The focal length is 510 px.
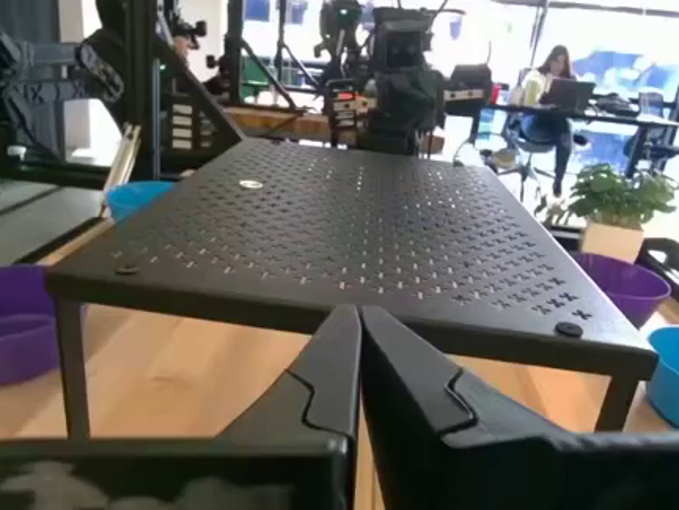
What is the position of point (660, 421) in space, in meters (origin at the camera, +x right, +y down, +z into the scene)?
(0.246, 0.127, 0.399)

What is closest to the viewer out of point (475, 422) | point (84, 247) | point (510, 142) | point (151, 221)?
point (475, 422)

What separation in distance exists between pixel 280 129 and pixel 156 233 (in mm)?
1494

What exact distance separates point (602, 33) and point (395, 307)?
4653 mm

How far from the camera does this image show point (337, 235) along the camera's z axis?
0.859 feet

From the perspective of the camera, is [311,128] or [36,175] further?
[311,128]

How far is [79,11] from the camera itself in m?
2.94

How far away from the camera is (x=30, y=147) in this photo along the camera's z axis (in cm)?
78.5

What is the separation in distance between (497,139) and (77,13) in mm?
3254

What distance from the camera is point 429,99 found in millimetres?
549

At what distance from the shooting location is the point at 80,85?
35.50 inches

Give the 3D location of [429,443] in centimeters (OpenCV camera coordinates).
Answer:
(1.1, 2.3, 6.3)

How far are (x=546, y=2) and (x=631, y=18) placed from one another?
0.65 metres

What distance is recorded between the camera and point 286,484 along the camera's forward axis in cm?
3.6

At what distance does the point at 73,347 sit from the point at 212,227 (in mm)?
83

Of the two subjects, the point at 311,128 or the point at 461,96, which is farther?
the point at 311,128

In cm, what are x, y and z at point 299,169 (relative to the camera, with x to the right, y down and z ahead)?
(-3.1, -6.6, 39.2)

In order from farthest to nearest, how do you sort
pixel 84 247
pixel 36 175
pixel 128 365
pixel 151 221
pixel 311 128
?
pixel 311 128 > pixel 36 175 > pixel 128 365 > pixel 151 221 > pixel 84 247

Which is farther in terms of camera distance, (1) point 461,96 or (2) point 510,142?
(2) point 510,142

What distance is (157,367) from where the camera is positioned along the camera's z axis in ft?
1.27

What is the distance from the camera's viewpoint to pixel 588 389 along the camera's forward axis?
0.43 m

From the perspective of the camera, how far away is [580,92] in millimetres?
4030

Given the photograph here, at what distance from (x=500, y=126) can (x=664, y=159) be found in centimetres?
141.5
